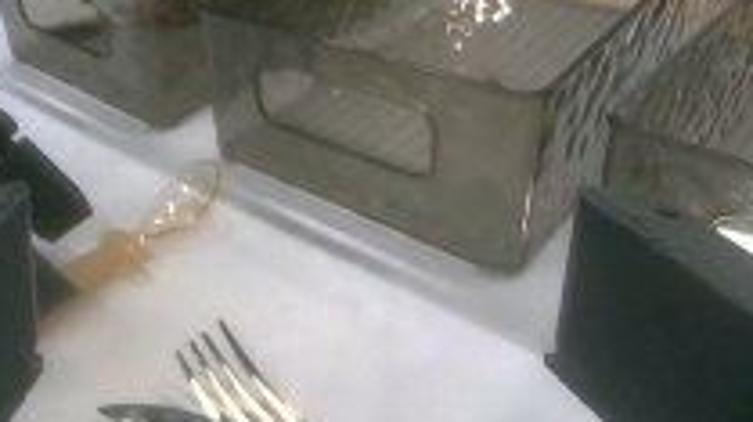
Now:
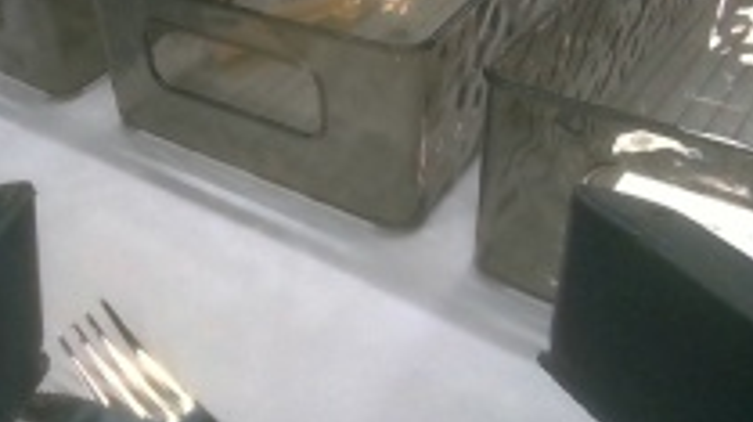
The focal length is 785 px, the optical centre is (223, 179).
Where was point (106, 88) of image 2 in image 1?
[206, 121]
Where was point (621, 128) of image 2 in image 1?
[751, 178]
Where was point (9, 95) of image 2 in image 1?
[109, 124]
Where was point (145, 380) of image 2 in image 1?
[258, 402]
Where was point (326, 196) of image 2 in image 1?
[428, 235]
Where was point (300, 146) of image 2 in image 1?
[407, 184]
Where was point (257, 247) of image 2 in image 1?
[360, 280]
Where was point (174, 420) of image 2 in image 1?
out of view
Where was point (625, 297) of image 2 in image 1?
on the gripper
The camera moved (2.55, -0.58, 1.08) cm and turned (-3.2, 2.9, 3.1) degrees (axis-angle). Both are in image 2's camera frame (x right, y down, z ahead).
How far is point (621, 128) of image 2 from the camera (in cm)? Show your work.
Match in image 1: (751, 178)
Lens distortion: small
Without the rotation = (751, 178) rotated by (3.2, -2.9, -3.1) degrees = (694, 108)
Disparity in x = 694 − 621 = 73 px
Pixels from centre = 694 − 223 = 471 px
Depth = (focal length × move right − pixels from centre × move ahead) / disparity = (785 × 2.55 − 471 × 1.08) / 73 = (2001.75 − 508.68) / 73 = 1493.07 / 73 = 20.5 cm
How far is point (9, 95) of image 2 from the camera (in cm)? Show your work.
Match in image 1: (109, 124)
Lens distortion: small
Without the rotation = (109, 124) rotated by (3.2, -2.9, -3.1) degrees = (63, 86)
Disparity in x = 63 − 9 = 54 px
Pixels from centre = 63 − 223 = -160 px
Depth = (focal length × move right − pixels from centre × move ahead) / disparity = (785 × 2.55 − (-160) × 1.08) / 54 = (2001.75 − (-172.8)) / 54 = 2174.55 / 54 = 40.3 cm
